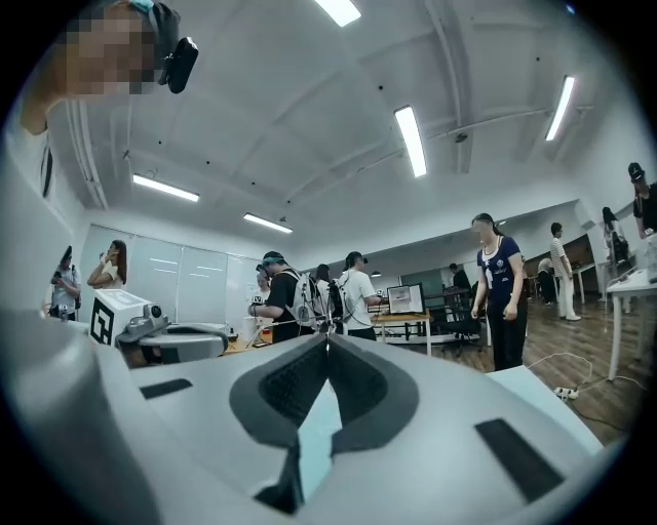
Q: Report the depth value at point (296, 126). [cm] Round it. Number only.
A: 208
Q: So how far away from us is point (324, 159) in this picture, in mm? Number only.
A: 2788
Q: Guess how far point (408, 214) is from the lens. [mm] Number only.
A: 3172
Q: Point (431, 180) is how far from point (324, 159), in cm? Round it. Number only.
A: 237
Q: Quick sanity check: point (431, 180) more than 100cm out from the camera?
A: Yes.
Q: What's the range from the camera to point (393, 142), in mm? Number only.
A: 2317
